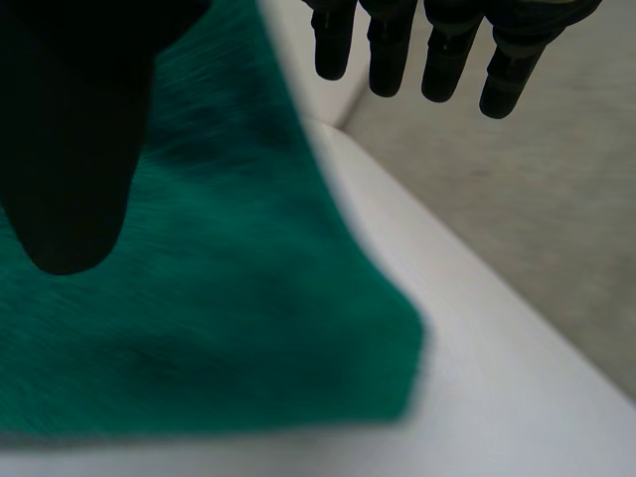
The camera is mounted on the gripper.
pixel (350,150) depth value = 780 mm
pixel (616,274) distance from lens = 465 mm
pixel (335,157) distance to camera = 681 mm
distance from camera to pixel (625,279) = 457 mm
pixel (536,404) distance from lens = 313 mm
